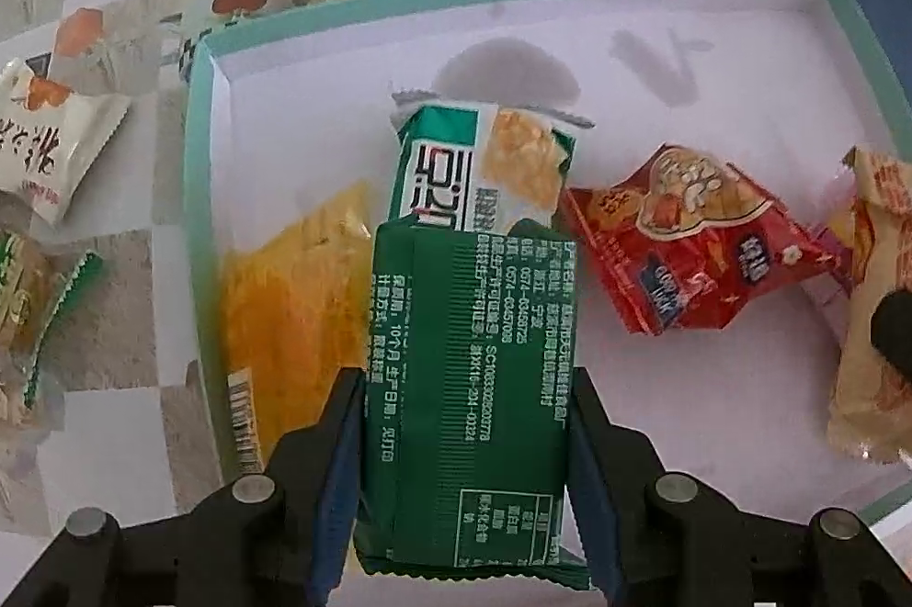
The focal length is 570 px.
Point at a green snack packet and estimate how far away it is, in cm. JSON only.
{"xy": [474, 389], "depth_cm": 10.4}
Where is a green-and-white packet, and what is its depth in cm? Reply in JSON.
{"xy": [486, 158], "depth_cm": 17.5}
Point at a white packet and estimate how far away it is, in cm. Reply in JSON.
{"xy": [36, 140], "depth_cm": 18.5}
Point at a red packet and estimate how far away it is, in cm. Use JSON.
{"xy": [690, 241], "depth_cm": 15.7}
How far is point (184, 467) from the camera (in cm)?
17.4
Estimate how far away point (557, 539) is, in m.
0.099
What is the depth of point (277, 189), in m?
0.199
